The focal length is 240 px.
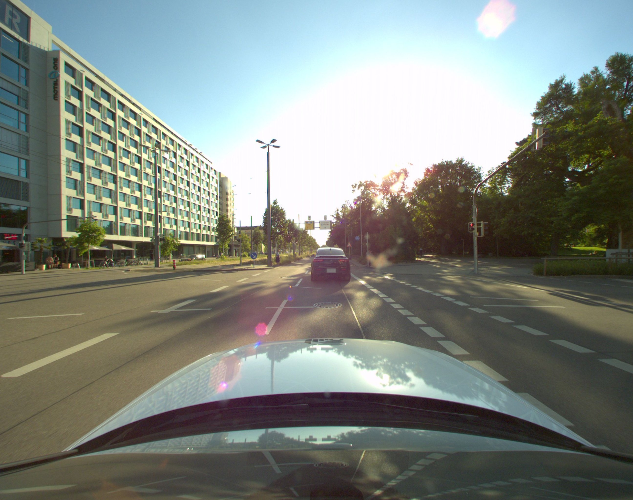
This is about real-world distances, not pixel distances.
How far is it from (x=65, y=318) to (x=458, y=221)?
48.3 metres

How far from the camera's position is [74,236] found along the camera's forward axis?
35.7 m

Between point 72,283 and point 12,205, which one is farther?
point 12,205

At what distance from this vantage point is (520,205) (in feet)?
78.6

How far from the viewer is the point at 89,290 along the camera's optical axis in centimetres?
951

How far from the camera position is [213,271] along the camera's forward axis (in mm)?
17506

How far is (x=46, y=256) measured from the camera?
3423 centimetres

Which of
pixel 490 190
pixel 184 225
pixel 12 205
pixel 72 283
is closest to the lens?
pixel 72 283

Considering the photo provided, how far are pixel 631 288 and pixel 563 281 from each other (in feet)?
6.87

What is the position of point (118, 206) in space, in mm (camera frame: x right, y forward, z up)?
(-37096, 43306, 7514)

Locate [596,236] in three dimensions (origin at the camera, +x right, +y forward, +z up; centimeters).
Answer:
(3237, 2783, 144)

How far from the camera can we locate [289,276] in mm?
14188

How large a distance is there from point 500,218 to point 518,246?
25971 mm

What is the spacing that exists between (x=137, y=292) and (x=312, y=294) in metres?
6.52

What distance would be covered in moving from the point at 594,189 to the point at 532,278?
7.28m

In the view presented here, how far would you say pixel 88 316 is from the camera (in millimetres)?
5548

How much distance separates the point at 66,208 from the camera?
34612 millimetres

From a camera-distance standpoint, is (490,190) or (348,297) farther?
(490,190)

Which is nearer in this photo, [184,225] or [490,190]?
[490,190]

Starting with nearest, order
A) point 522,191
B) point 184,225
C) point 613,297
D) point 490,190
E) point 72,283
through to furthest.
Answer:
point 613,297, point 72,283, point 522,191, point 490,190, point 184,225

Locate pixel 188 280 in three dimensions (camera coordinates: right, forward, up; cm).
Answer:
(-700, 1254, -166)

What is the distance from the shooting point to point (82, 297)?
26.4ft

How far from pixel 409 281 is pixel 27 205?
48.6 meters
